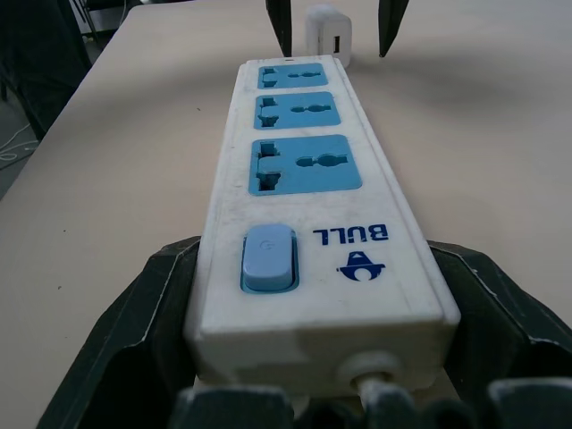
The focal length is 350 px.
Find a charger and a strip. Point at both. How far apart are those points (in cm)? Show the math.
Charger: pixel (329, 32), depth ≈ 23.3 cm
Strip: pixel (308, 188), depth ≈ 9.7 cm
Difference across the image ≈ 11.6 cm
Depth difference = 23.3 - 9.7 = 13.6 cm
Straight-line distance = √(difference across the image² + depth difference²) = √(11.6² + 13.6²) = 17.9 cm
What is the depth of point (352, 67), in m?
0.256
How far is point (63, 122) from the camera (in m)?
0.238
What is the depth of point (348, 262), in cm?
7.4
